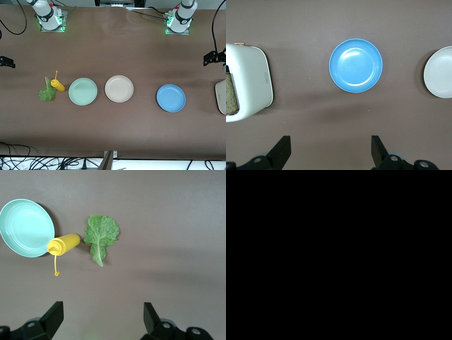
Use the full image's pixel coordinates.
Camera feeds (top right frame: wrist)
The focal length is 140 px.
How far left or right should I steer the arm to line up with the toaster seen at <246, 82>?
Left by 25.5 cm
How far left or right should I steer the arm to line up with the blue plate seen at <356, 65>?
Right by 7.0 cm
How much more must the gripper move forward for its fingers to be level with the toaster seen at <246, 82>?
22.6 cm
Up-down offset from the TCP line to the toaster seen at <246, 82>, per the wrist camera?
Up by 5.2 cm
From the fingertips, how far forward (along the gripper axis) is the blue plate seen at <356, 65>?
36.6 cm
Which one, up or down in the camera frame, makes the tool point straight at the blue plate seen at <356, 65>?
Up
